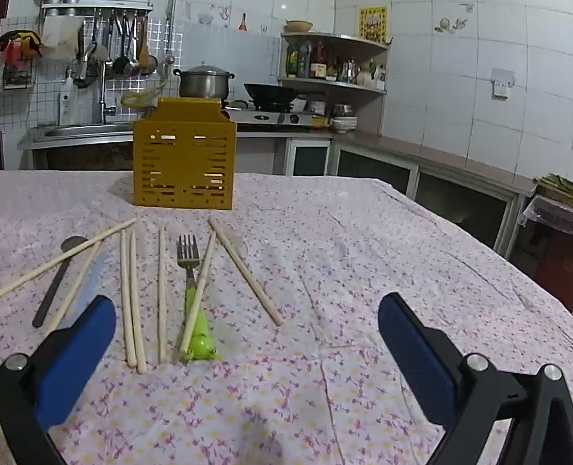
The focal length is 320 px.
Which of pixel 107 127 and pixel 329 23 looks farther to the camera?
pixel 329 23

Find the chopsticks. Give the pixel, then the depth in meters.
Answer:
[133, 297], 0.242 meters

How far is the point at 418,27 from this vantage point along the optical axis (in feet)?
5.322

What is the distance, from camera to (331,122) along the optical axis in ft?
6.455

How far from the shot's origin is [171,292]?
26.6 cm

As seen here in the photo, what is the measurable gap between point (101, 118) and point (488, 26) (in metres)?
2.204

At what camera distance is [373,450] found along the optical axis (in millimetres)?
146

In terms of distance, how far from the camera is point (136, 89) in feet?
4.627

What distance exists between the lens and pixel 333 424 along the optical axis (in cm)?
16.4

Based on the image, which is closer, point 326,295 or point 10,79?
point 326,295

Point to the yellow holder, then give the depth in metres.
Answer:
[184, 153], 0.426 metres

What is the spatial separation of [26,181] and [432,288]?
0.700 m

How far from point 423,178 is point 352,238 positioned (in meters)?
1.118

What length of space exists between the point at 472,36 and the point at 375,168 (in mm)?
1073

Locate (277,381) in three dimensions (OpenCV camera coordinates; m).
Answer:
(-0.003, 0.098, 0.192)

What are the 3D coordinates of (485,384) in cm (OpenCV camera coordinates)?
(5.0, 3.9, 6.1)

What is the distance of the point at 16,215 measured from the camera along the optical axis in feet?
1.093

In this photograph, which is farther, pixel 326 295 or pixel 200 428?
pixel 326 295

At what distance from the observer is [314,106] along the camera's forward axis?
205.3 centimetres
